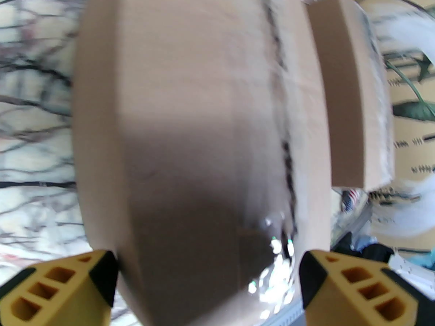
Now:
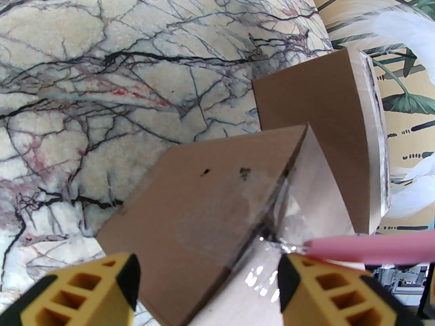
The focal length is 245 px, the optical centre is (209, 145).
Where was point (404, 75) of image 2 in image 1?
[419, 80]
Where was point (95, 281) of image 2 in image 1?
on the gripper
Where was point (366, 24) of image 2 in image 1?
[384, 28]
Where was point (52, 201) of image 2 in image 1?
[27, 67]
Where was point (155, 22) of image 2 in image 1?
out of view
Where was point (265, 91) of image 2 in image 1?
hidden
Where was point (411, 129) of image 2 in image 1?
[422, 138]
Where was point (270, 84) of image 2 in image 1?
hidden
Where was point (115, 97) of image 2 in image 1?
hidden
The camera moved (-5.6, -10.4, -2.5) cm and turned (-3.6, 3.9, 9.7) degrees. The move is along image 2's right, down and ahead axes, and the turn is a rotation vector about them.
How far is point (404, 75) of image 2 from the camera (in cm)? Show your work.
In image 1: (419, 80)
Lens distortion: too large to triangulate
Estimated depth ≈ 52.2 cm
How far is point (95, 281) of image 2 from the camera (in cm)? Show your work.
In image 1: it moves with the camera, so can't triangulate
Estimated depth ≈ 6.9 cm
